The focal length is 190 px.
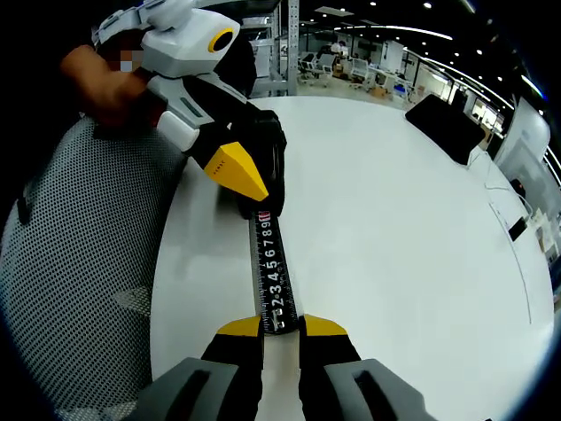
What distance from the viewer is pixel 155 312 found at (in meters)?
0.12

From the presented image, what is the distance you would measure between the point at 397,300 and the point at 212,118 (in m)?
0.22

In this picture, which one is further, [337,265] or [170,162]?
[170,162]

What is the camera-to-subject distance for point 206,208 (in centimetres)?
19.4

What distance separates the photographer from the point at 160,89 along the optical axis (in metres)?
0.10

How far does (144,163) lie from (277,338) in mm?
250

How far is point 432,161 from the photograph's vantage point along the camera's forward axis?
0.901ft

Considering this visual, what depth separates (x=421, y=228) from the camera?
6.91 inches

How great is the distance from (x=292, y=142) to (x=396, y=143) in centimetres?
21.3

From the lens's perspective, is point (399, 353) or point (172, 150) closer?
point (399, 353)

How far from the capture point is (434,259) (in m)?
0.15

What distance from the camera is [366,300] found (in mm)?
130

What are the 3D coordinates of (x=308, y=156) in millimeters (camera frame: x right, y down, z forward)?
(39, -76, 253)

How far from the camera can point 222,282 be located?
14.2 centimetres

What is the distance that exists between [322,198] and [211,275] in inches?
5.40

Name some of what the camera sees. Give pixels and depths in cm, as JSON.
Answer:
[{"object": "blade", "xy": [269, 268], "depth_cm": 13.5}]

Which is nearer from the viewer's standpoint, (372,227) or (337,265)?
(337,265)

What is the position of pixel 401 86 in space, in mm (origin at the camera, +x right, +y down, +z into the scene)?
(2609, -2787, 2801)
